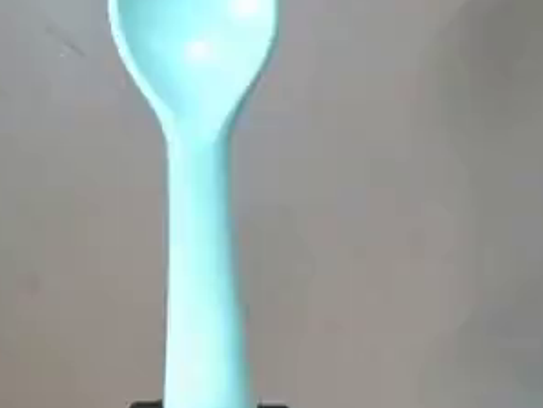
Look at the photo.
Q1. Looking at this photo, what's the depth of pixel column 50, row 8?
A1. 0.262 metres.

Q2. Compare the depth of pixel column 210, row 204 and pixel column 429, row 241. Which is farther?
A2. Pixel column 429, row 241.

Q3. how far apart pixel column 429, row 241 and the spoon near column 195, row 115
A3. 0.140 metres.

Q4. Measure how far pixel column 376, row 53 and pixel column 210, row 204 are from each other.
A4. 0.124 metres.

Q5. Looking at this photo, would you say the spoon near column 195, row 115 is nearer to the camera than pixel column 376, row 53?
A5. Yep.

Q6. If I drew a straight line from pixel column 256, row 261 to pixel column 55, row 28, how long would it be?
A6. 0.117 metres.

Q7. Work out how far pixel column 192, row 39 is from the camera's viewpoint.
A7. 0.134 metres.

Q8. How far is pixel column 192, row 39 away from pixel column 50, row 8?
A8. 0.152 metres.

